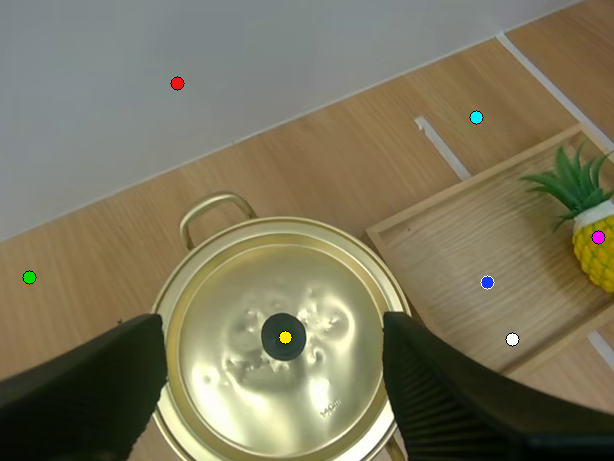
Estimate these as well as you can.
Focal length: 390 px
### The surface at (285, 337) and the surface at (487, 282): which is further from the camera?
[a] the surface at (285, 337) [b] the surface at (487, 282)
[b]

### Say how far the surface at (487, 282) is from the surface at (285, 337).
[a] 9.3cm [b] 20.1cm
[b]

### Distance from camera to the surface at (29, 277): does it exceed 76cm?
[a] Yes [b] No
[b]

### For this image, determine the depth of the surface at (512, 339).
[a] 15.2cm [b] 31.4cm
[b]

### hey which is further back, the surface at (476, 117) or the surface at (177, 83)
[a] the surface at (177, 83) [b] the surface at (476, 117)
[b]

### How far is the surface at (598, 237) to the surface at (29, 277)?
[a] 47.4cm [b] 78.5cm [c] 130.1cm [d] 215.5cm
[a]

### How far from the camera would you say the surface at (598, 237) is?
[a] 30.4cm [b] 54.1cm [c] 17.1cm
[a]

